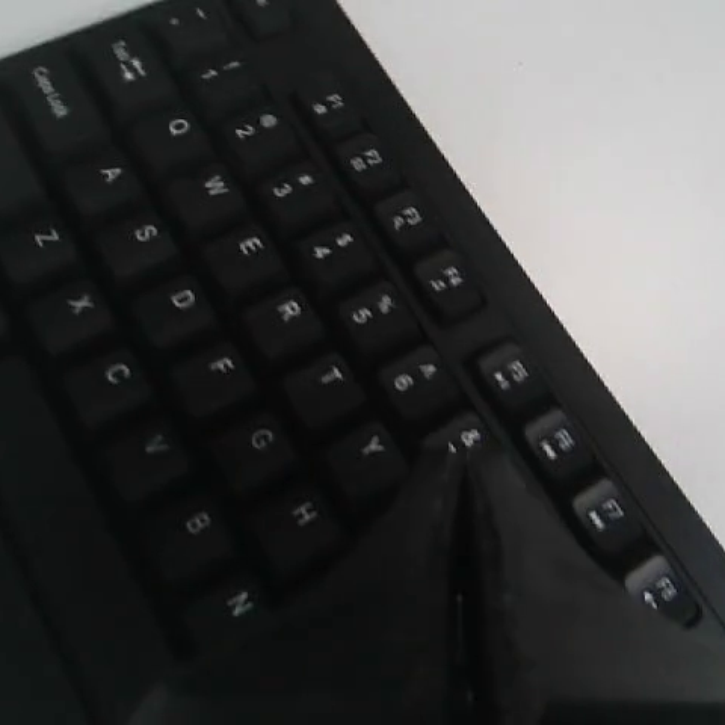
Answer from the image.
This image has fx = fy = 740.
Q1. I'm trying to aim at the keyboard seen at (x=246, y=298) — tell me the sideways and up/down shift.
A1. 48 millimetres left, 22 millimetres up

